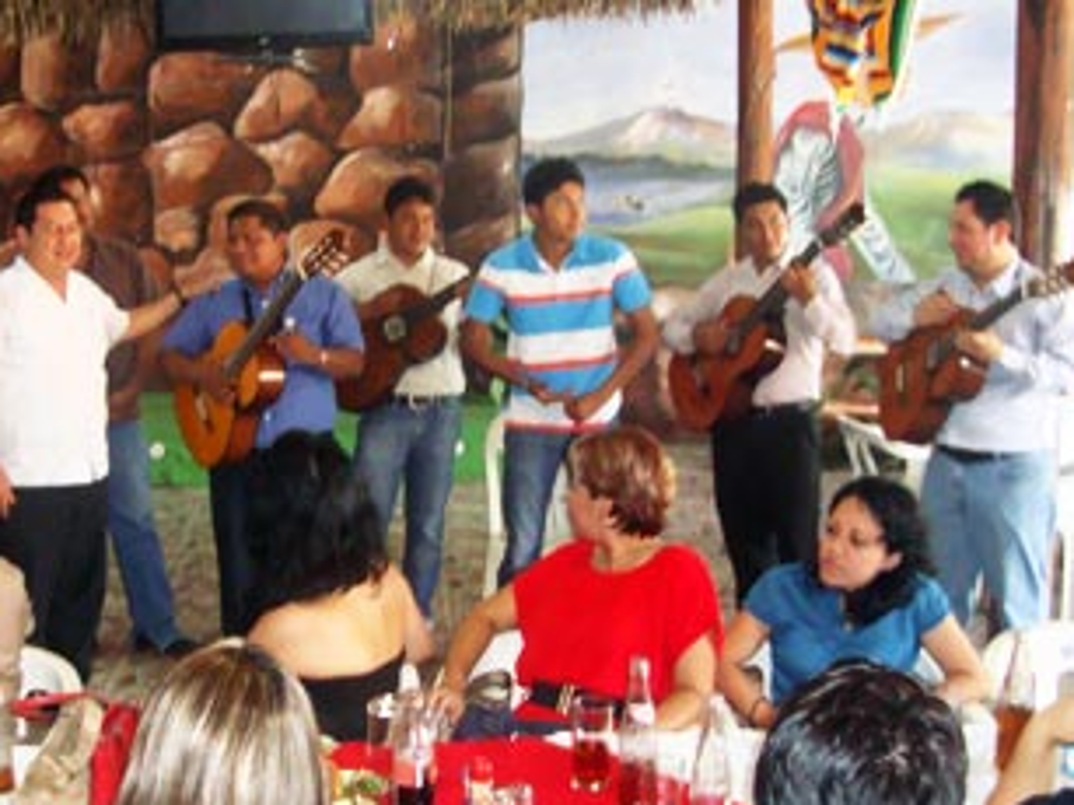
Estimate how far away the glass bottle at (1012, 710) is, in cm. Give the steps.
Opposite edges: (1023, 637), (999, 768)
Physical size: about 21.3 cm
Size in the image = sqrt((1023 - 999)^2 + (768 - 637)^2) = 133 px
Focal length: about 1910 px
Distance = focal length * physical size / size in the image = 1910 * 21.3 / 133 = 305.9 cm
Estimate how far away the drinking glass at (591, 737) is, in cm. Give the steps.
Opposite edges: (595, 695), (588, 792)
Physical size: about 15.4 cm
Size in the image = sqrt((595 - 588)^2 + (792 - 695)^2) = 97 px
Distance = focal length * physical size / size in the image = 1910 * 15.4 / 97 = 303.2 cm
